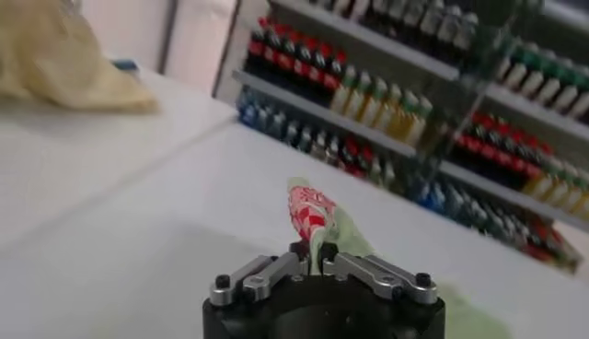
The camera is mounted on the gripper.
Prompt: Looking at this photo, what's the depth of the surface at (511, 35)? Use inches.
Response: 41.5 in

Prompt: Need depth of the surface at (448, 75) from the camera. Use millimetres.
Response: 1218 mm

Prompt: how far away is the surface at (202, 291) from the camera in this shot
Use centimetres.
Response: 26.6 cm

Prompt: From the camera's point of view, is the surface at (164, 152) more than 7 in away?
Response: yes

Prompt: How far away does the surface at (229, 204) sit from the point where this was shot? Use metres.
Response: 0.383 m

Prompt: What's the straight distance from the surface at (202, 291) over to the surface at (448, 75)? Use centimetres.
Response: 128.1 cm

